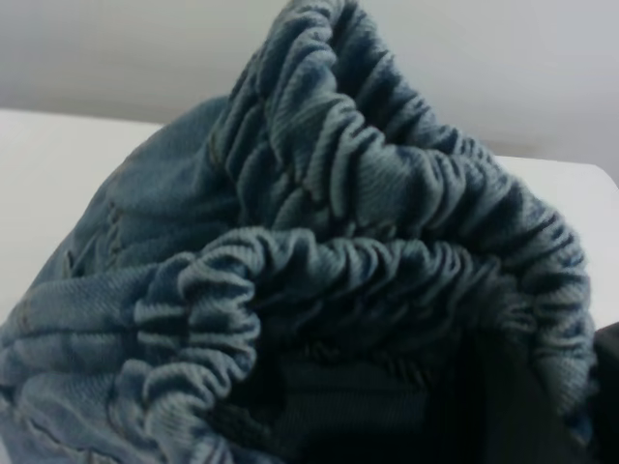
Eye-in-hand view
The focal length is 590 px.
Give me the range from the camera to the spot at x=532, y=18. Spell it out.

Fifty-five centimetres

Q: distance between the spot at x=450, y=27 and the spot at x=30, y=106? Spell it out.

Thirty-six centimetres

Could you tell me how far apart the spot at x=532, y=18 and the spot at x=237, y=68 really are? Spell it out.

Twenty-eight centimetres

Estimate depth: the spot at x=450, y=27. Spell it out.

Fifty-four centimetres

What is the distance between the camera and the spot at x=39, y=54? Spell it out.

Forty-three centimetres

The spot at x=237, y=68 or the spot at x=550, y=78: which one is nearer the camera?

The spot at x=237, y=68

